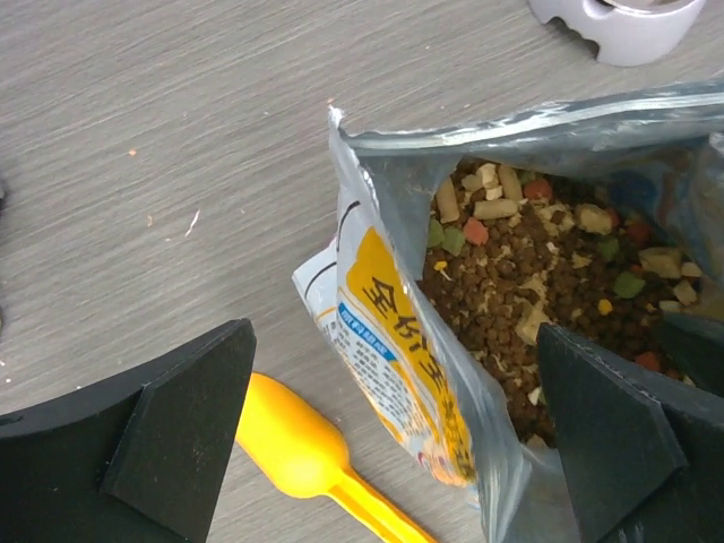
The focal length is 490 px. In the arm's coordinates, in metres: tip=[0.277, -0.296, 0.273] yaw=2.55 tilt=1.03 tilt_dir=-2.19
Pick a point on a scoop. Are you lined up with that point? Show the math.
Scoop: pixel (294, 444)
Where the gripper would land if lowered vertically: (382, 343)
Offset right in the image ≈ -0.064 m
Offset up in the image ≈ -0.075 m
Image right, in the arm's axes = (cos(yaw), sin(yaw)) = (cos(2.55), sin(2.55)) = (-0.830, 0.558)
Image up, in the arm's axes = (-sin(yaw), cos(yaw)) = (-0.558, -0.830)
Move = offset right × image right + offset up × image up = -0.064 × (-0.830, 0.558) + (-0.075) × (-0.558, -0.830) = (0.095, 0.027) m
Goal = tip + move = (0.277, -0.296) + (0.095, 0.027) = (0.372, -0.269) m
Distance to move = √(0.095² + 0.027²) = 0.099 m
Lined up (within 0.02 m)? 0.099 ≥ 0.02, so no
